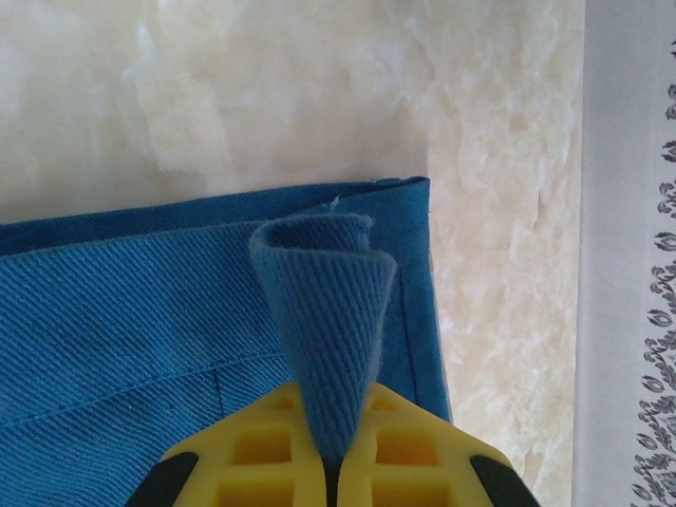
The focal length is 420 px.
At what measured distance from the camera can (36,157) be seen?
13.3 centimetres

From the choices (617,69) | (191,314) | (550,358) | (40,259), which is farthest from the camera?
(550,358)

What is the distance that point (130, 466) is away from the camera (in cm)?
13.9

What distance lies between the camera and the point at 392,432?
72 mm

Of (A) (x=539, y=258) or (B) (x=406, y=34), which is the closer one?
(B) (x=406, y=34)

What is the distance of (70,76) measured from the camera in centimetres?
13.3

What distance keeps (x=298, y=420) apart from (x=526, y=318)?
257mm

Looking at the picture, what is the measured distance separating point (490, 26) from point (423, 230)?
113 mm

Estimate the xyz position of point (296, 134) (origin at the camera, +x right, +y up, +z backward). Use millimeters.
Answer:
(-15, 52, -175)

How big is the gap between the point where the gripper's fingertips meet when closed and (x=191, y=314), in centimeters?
7.0

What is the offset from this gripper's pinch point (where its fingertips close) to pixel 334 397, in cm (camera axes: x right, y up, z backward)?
(0.0, 1.2, 2.7)

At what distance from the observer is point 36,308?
12.2cm

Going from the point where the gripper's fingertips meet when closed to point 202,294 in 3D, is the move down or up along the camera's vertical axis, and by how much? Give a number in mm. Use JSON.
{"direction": "up", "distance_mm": 21}

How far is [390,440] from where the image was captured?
2.83 inches

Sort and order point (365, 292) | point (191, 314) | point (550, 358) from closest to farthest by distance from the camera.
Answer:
point (365, 292)
point (191, 314)
point (550, 358)

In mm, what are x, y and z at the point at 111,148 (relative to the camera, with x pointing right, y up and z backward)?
(-76, 38, -143)

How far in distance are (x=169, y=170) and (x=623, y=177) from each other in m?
0.29

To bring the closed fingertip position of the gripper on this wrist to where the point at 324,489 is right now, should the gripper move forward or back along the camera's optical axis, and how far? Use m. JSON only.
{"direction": "back", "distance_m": 0.037}

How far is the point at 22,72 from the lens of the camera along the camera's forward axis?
127 mm

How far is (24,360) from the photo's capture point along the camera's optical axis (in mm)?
122

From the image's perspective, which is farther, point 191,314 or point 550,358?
point 550,358

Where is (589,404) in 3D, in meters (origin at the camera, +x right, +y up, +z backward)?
(0.227, -0.129, -0.361)

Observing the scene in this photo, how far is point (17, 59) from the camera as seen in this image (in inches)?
4.95

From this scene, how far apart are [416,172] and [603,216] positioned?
6.79 inches

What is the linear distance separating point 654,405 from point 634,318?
7.5 cm

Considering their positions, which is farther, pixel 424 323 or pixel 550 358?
pixel 550 358
